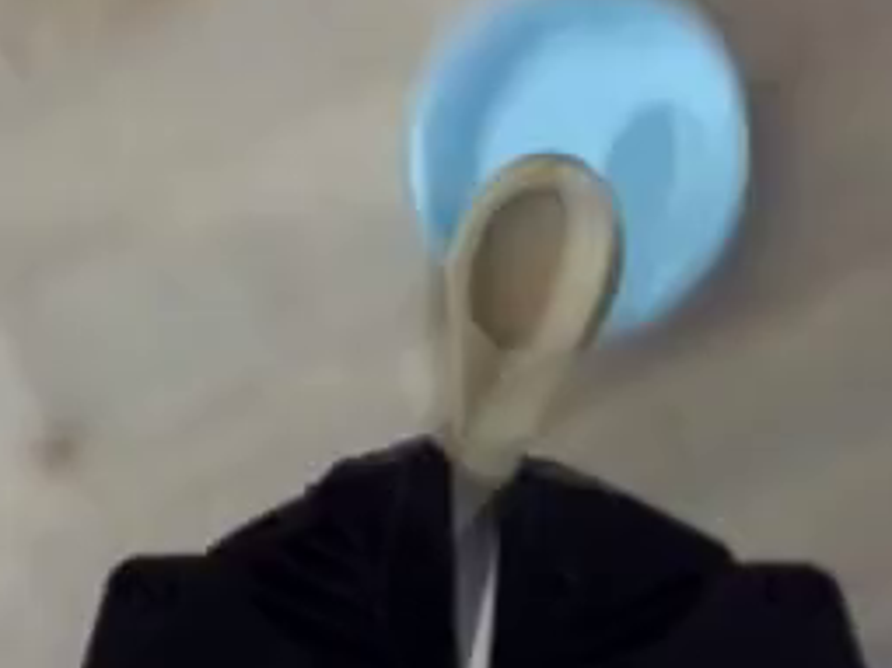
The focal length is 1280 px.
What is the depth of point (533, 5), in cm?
29.5
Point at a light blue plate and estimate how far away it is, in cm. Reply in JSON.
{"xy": [589, 71], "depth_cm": 30.1}
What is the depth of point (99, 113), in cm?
32.8
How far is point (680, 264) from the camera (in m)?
0.300
